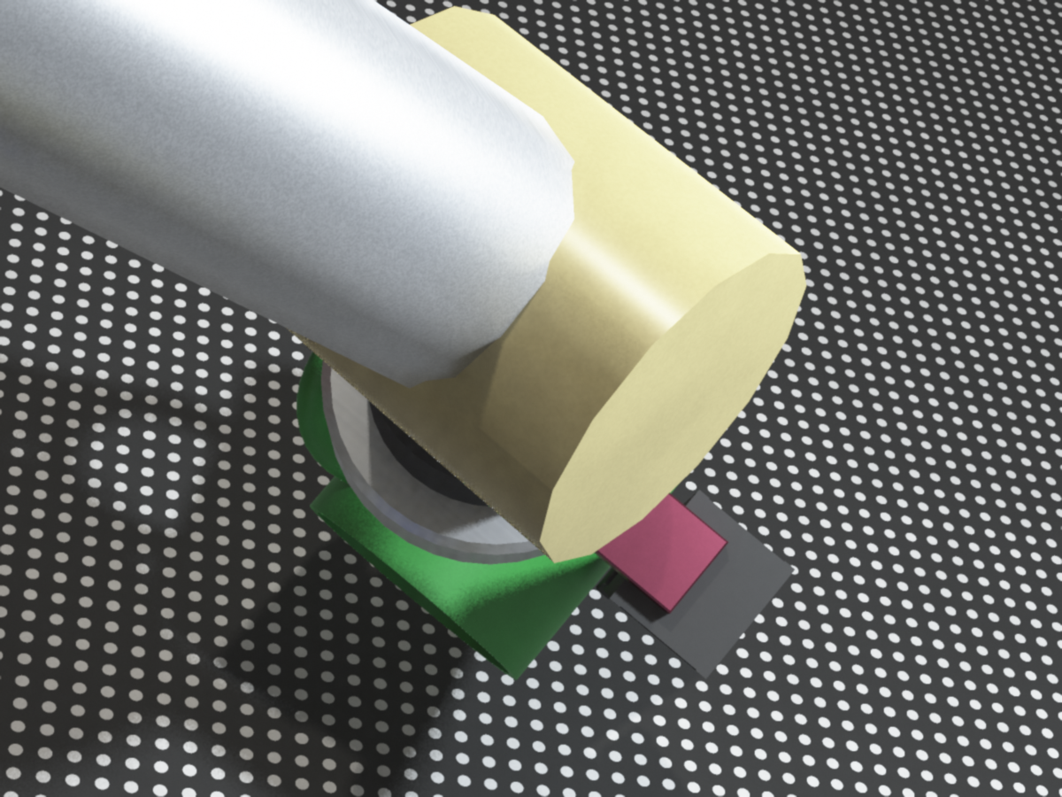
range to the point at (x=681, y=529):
58.2 cm
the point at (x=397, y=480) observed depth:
53.9 cm
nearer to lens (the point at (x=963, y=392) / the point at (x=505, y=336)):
the point at (x=505, y=336)
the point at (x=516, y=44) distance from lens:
41.8 cm
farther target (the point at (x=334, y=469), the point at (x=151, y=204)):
the point at (x=334, y=469)
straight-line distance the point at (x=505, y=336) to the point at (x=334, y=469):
29.2 cm
